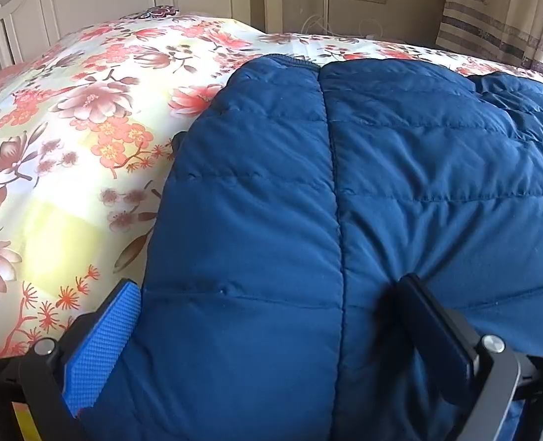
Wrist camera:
1. distance from camera to the point at [450, 335]? Tell me briefly.
Around 7.4 cm.
2. Depth of the point at [435, 19] from the viewer? Tell me briefly.
It's 99.4 cm away.
3. Say the depth of the point at [494, 229]. Tell me briefly.
The point at [494, 229] sits about 11.6 cm away.
4. Answer this for the image: the point at [481, 346] closer to the camera than the point at [426, 295]? True or false?
true
